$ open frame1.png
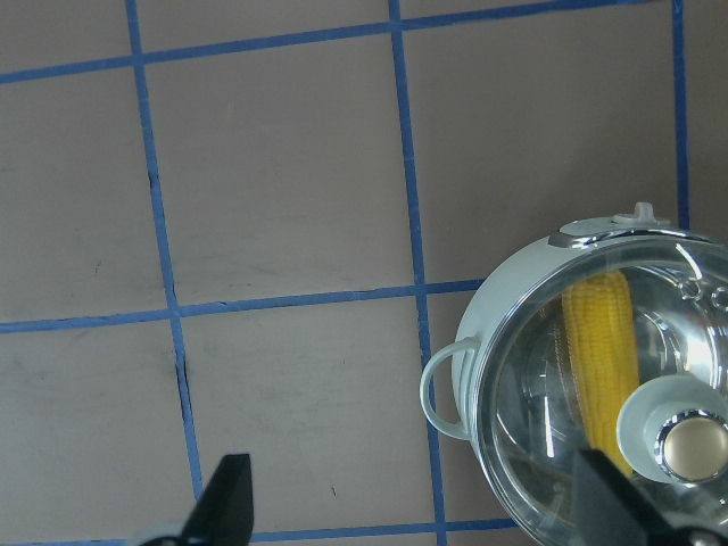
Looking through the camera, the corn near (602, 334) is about 39cm away.
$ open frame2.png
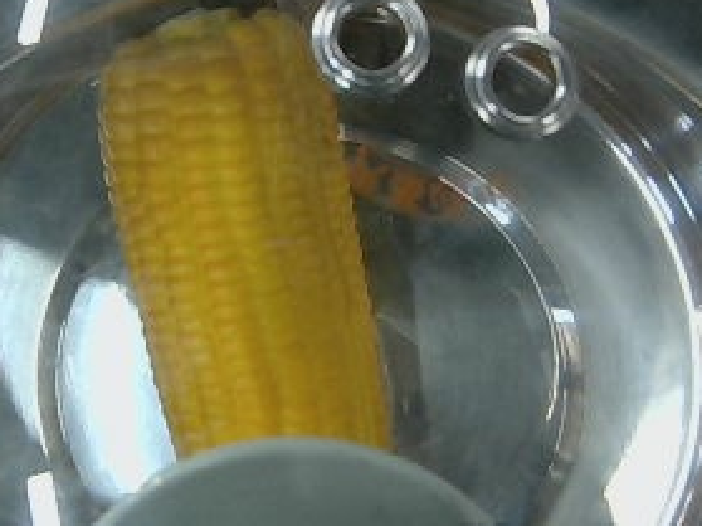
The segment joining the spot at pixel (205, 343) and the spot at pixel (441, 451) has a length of 8cm.
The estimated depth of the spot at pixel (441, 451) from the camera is 30cm.
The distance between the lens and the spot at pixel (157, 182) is 23cm.
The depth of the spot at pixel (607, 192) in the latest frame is 26cm.
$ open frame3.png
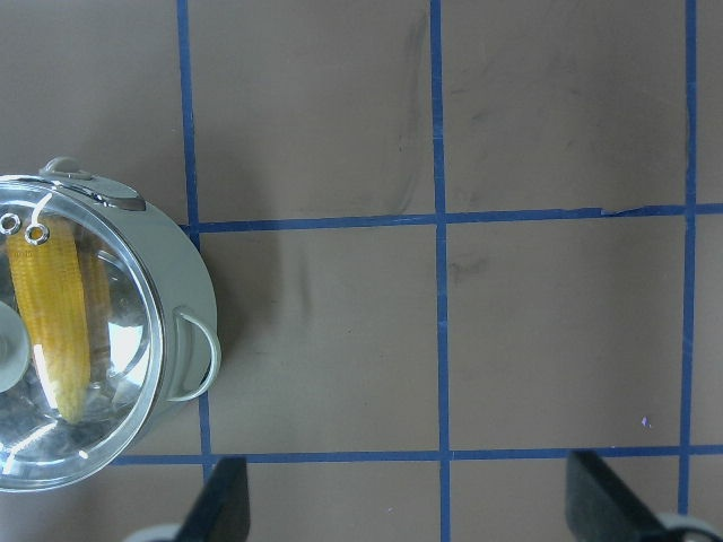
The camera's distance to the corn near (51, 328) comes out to 44cm.
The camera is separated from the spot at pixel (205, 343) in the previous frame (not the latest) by 24cm.
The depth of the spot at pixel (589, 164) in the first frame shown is 47cm.
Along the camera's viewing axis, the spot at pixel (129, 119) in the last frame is 51cm out.
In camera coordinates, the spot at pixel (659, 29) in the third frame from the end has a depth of 45cm.
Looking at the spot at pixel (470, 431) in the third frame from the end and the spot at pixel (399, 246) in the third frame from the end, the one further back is the spot at pixel (399, 246) in the third frame from the end.
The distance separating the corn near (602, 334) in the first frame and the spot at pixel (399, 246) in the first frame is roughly 19cm.
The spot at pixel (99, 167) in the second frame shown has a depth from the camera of 26cm.
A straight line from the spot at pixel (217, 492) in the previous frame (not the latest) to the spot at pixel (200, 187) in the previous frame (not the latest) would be 8cm long.
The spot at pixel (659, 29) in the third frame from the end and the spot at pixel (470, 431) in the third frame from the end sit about 38cm from each other.
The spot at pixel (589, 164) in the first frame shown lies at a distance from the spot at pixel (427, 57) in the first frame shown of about 17cm.
